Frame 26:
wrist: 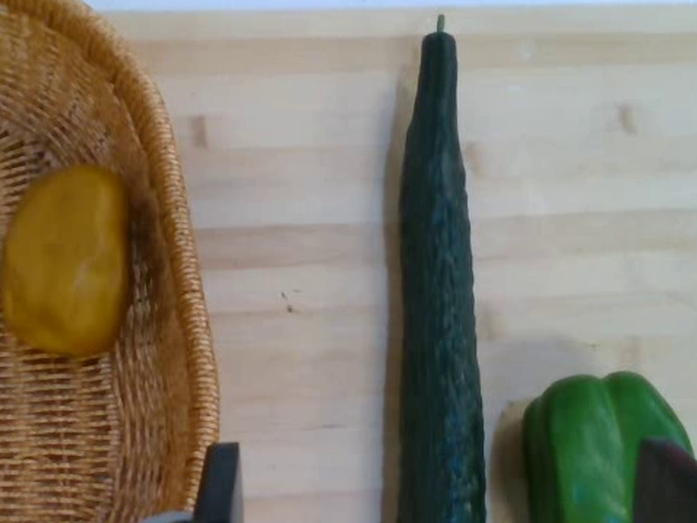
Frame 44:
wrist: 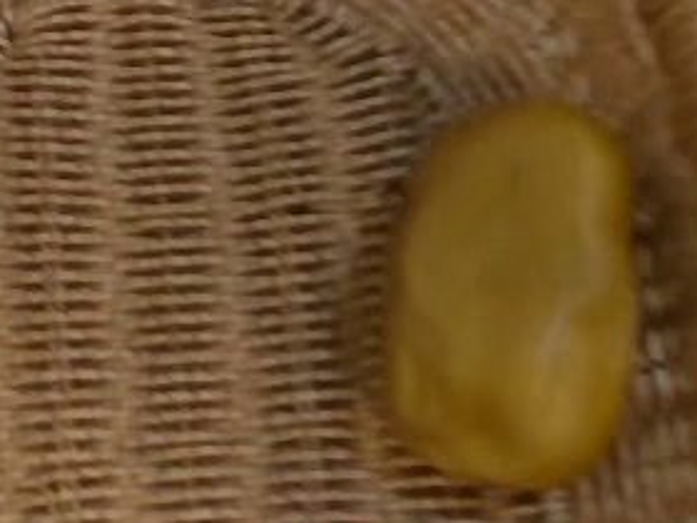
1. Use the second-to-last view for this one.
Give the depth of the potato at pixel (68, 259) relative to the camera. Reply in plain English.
The range from the camera to the potato at pixel (68, 259) is 0.392 metres.
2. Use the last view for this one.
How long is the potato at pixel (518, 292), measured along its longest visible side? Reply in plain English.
Measured end to end, the potato at pixel (518, 292) is approximately 0.088 metres.
